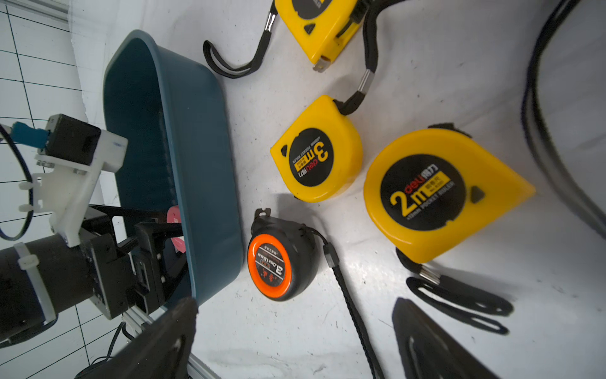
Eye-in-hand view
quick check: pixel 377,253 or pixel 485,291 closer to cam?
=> Pixel 485,291.
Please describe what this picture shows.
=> Several tape measures with dark wrist straps lie on a pale surface beside a blue-green bin, with part of a robotic arm and gripper visible at the left.
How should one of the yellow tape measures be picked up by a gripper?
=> Grip its casing firmly from both sides.
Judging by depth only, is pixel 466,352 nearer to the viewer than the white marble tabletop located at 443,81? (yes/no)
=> Yes.
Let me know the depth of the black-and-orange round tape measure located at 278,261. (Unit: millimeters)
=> 153 mm.
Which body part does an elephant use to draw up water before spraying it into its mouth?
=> An elephant uses its trunk to draw up water.
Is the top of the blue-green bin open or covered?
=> Open.
